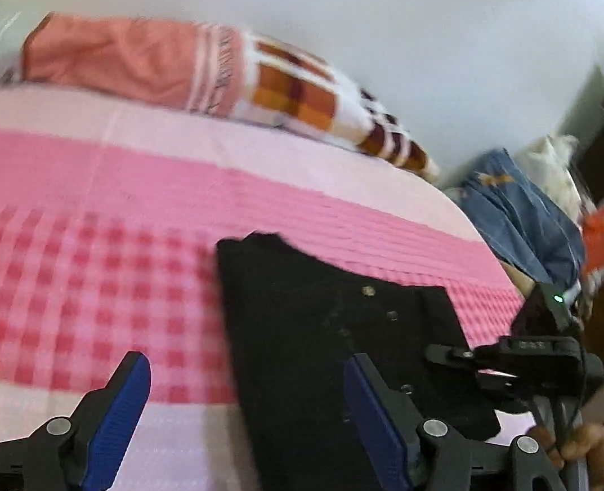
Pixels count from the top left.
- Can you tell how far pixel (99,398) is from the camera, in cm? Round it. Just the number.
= 7
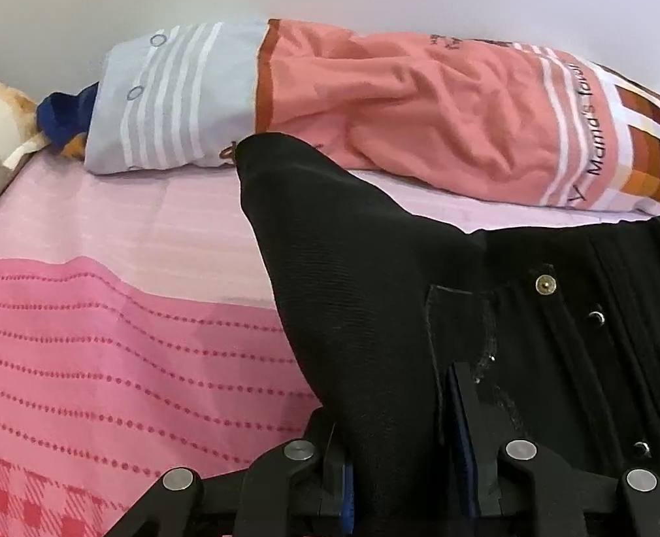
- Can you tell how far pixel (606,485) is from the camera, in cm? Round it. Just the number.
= 6
